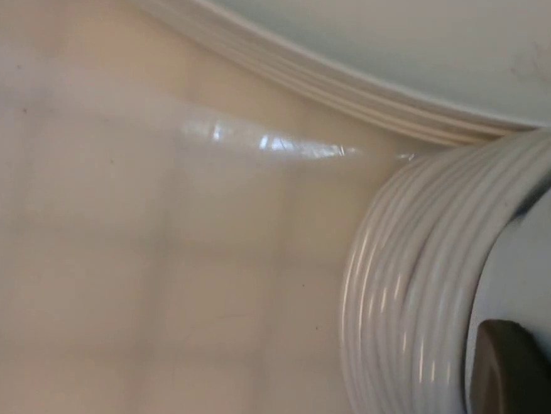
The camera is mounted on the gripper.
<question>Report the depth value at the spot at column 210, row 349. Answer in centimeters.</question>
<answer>20.9 cm</answer>
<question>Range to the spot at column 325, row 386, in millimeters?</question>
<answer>227 mm</answer>
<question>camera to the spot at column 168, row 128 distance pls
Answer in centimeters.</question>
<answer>20.5 cm</answer>
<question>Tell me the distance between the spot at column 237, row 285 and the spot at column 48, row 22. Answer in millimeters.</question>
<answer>109 mm</answer>
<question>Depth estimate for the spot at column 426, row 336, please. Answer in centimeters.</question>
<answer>14.7 cm</answer>
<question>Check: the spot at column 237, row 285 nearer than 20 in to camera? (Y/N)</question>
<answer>Y</answer>
